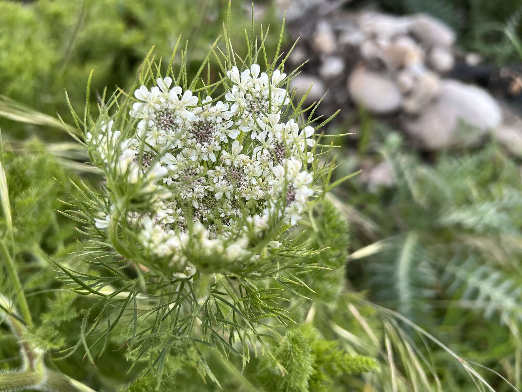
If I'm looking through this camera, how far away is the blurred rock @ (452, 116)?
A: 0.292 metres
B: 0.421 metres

B

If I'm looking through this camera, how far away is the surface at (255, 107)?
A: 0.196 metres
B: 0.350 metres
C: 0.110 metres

A

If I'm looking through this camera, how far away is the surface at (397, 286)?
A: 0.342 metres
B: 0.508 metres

A

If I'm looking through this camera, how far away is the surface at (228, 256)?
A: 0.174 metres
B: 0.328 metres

A

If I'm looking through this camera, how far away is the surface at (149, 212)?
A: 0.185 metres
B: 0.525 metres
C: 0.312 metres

A

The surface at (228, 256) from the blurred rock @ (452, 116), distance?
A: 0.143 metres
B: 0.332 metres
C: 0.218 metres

B

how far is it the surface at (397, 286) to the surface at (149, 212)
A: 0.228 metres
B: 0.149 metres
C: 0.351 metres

A

